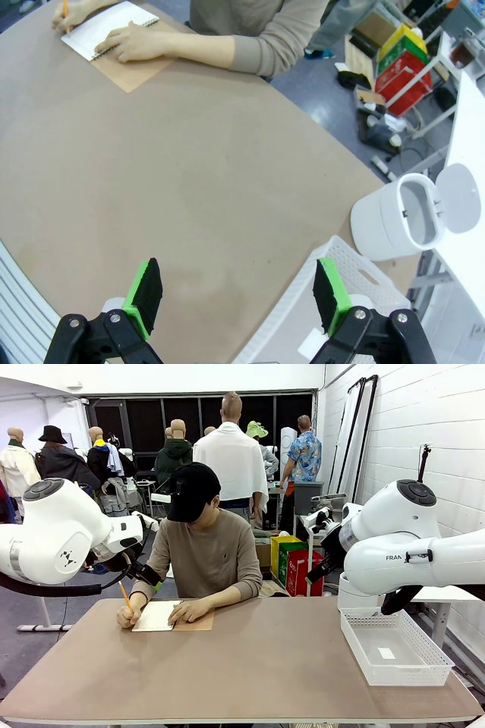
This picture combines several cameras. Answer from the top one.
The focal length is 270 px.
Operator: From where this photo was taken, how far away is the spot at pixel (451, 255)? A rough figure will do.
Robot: approximately 57 cm
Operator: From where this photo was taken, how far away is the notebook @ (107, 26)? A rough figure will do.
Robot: approximately 52 cm
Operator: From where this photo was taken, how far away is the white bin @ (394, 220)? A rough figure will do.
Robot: approximately 39 cm
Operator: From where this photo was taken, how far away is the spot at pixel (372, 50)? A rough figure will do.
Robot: approximately 217 cm
